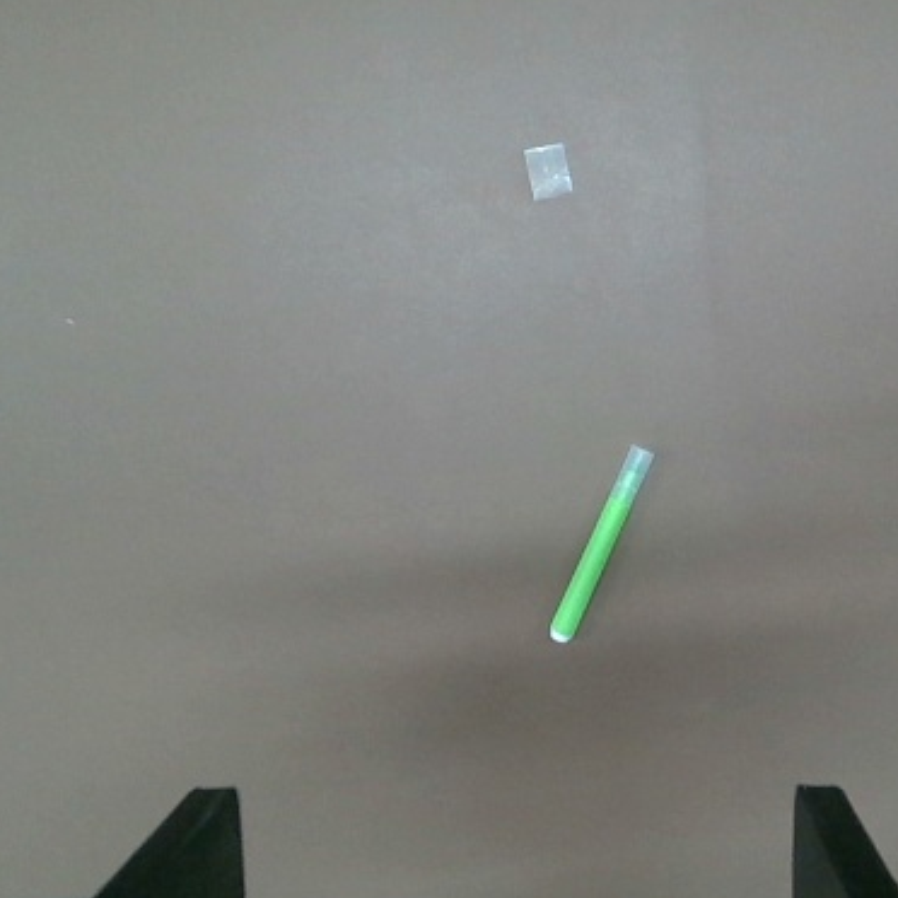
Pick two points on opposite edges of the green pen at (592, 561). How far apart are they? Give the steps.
Physical size ≈ 13.1 cm
Edges: (557, 641), (643, 449)
Apparent size = √((643 − 557)² + (641 − 449)²) = 210 px
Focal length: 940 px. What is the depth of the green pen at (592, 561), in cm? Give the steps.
Depth = focal length × physical size ÷ apparent size = 940 × 13.1 ÷ 210 = 58.6 cm
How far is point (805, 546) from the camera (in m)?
0.59
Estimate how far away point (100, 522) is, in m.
0.58
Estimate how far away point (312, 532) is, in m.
0.58
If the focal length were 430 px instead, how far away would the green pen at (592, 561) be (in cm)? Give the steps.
Depth = focal length × physical size ÷ apparent size = 430 × 13.1 ÷ 210 = 26.8 cm
